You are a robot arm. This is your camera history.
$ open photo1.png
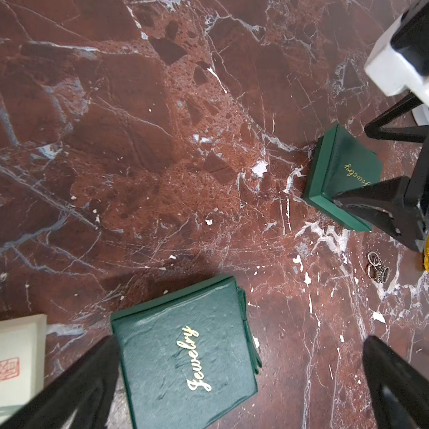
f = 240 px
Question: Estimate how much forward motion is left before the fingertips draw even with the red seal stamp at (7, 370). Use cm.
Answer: 0.9 cm

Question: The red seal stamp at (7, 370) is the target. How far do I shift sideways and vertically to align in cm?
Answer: 11.3 cm to the left, 2.7 cm down

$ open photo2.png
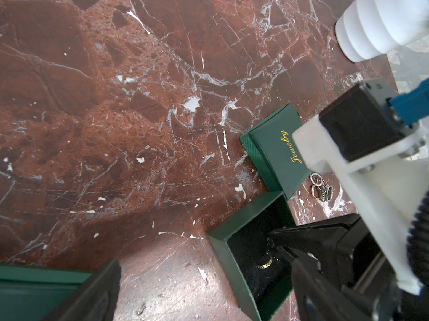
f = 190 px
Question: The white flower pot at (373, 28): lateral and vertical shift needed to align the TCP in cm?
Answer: 27.8 cm to the right, 13.9 cm up

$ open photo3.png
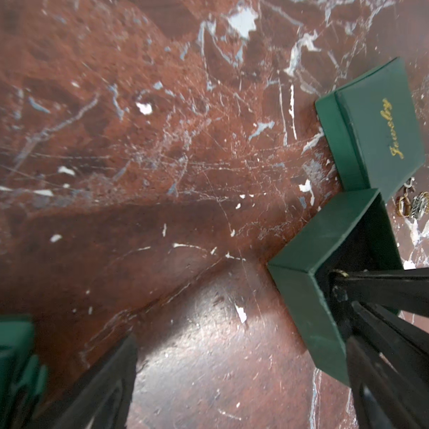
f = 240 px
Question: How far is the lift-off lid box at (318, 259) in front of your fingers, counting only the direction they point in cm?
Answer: 3.4 cm

